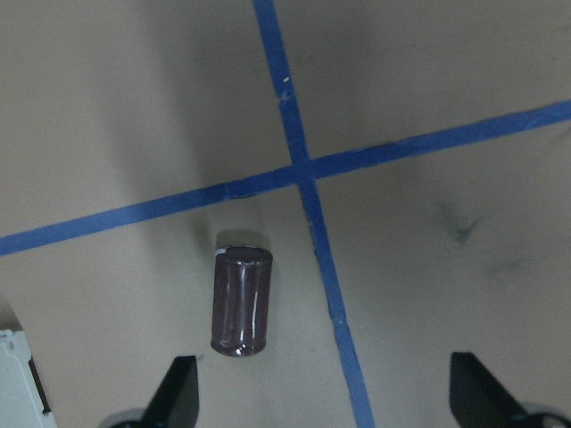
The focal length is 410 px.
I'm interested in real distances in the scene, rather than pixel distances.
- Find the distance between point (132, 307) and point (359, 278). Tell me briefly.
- I'd say 5.0 inches.
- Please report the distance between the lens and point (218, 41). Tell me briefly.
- About 8.1 inches from the camera.
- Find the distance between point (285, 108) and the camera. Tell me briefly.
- Its depth is about 8.3 inches.
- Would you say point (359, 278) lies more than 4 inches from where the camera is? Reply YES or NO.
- YES.
